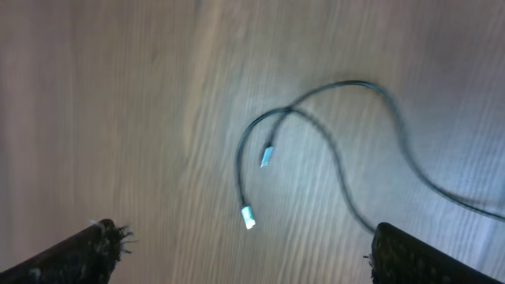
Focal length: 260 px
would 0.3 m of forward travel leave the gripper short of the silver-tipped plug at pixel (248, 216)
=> No
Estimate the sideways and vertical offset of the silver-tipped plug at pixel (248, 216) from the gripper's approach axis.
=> Left 0.004 m; down 0.170 m
